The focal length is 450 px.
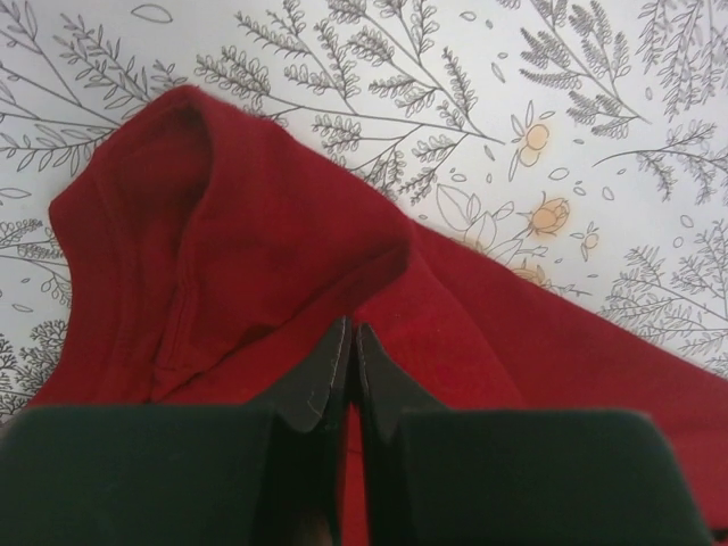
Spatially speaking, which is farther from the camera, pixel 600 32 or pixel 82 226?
pixel 600 32

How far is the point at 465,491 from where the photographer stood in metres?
0.030

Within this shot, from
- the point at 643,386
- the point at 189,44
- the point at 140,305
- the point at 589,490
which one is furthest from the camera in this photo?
the point at 643,386

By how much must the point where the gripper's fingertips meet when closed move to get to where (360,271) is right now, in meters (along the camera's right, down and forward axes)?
(0.003, -0.020, 0.021)

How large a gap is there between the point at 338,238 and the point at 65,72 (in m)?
0.102

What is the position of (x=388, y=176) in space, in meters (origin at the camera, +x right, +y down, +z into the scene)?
(0.013, -0.040, 0.178)

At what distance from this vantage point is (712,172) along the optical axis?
21.6cm

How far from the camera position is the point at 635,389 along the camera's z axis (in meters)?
0.256

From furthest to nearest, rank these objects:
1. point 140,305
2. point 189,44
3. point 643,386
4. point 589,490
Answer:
point 643,386
point 140,305
point 189,44
point 589,490

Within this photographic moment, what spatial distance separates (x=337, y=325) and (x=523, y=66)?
0.126 meters

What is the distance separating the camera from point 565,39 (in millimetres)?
172

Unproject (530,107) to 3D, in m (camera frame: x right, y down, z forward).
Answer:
(0.072, -0.069, 0.181)

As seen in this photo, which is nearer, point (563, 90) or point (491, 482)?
point (491, 482)

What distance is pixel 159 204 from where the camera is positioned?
15.3cm

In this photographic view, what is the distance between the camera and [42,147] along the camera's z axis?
0.479 feet

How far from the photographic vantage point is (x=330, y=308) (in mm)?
171

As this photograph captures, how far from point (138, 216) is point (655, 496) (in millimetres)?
159

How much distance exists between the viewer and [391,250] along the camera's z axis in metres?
0.170

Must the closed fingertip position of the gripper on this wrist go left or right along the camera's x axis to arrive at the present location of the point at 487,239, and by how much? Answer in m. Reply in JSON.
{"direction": "right", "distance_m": 0.061}

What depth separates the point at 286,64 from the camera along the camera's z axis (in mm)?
153

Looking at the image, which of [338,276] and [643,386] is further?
[643,386]

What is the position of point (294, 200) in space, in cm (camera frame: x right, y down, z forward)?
(-2.1, -2.6, 15.5)

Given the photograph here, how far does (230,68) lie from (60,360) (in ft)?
0.416

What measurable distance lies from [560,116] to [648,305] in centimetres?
12.8

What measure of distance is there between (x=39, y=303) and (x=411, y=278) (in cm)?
14.0

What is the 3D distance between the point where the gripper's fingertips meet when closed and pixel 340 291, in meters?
0.026

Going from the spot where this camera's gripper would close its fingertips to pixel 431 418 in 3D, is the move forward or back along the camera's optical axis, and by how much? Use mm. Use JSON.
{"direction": "back", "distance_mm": 116}
